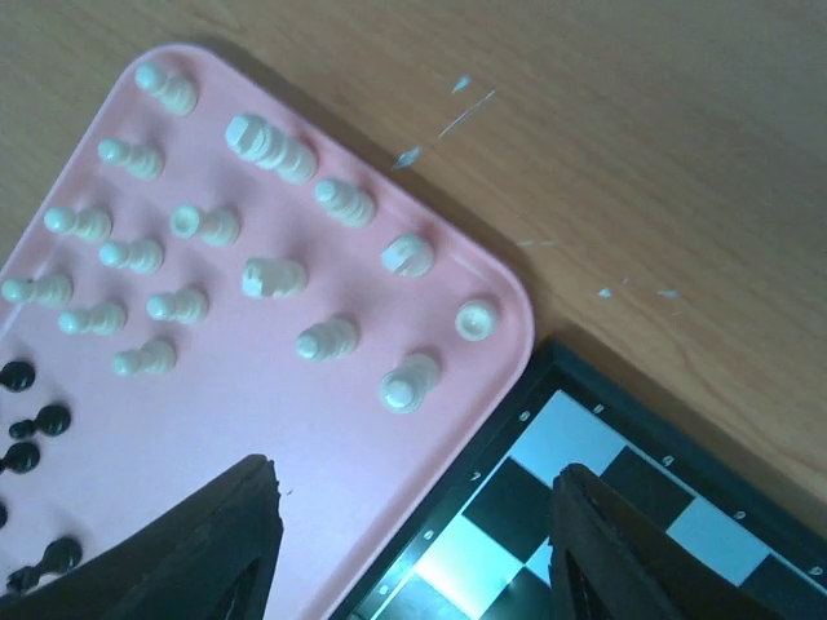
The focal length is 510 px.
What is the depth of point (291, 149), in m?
0.20
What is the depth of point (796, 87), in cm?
19.3
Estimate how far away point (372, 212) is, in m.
0.22
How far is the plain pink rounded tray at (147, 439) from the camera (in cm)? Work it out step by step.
Real size ~ 21.9 cm
Opposite edges: (17, 248), (402, 521)
Size in the image = sqrt((402 - 17)**2 + (521 - 248)**2) = 472 px
Depth = focal length * real size / size in the image = 510 * 21.9 / 472 = 23.7 cm
